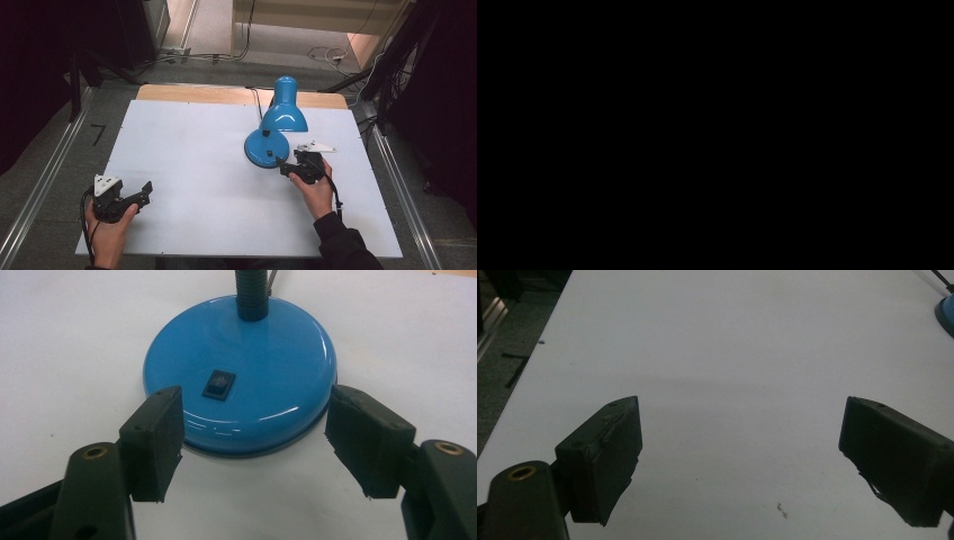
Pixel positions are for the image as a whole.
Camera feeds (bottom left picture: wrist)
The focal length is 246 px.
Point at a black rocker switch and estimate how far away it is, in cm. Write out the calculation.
Position in the image: (219, 383)
Edge pixels: (209, 380), (229, 389)
Size in the image = √((229 - 209)² + (389 - 380)²) = 22 px
Actual size ≈ 1.4 cm
Distance = focal length · actual size / size in the image = 246 · 1.4 / 22 = 15.7 cm
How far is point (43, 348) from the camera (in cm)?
22.5
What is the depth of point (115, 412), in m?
0.181
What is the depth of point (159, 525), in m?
0.137
